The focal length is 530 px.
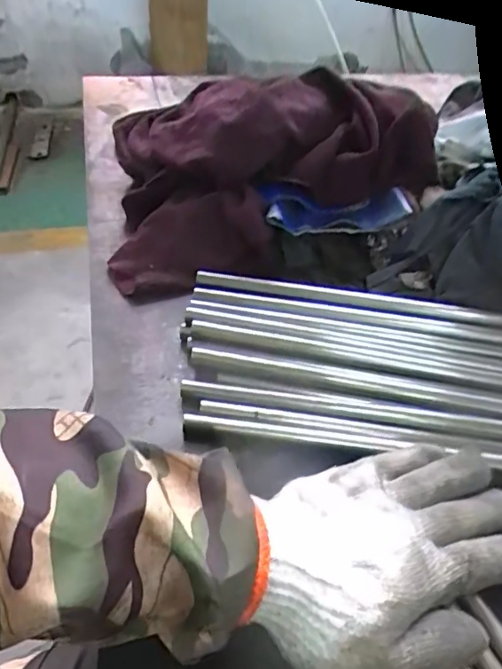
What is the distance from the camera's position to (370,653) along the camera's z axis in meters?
0.241

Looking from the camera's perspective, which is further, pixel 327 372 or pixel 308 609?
pixel 327 372

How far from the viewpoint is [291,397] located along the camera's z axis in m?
0.390

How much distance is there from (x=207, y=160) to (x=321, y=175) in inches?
4.38

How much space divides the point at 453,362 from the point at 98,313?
29.7cm

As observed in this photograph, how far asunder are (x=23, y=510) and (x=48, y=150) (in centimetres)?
205.4

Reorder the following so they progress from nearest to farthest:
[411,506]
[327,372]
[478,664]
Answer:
[478,664] < [411,506] < [327,372]

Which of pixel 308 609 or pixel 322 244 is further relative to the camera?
pixel 322 244

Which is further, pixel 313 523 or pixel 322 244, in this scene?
pixel 322 244

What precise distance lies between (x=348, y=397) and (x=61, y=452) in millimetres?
224

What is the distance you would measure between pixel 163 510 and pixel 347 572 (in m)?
0.106

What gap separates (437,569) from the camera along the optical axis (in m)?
0.278

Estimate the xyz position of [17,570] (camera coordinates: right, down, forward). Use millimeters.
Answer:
(-85, 86, 192)

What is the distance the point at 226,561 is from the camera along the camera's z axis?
213 mm

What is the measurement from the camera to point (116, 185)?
1.979 ft

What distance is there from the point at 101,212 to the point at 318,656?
45.1 centimetres

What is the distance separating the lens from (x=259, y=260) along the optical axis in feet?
1.584

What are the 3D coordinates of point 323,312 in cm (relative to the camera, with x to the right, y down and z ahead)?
(6.2, -1.9, 45.0)

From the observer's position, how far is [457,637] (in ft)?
0.865

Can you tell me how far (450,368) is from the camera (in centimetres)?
41.4

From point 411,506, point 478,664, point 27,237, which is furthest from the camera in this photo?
point 27,237

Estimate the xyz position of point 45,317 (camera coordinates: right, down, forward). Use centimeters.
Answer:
(-54.3, -4.6, 139.2)

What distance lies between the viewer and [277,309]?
45.2 cm
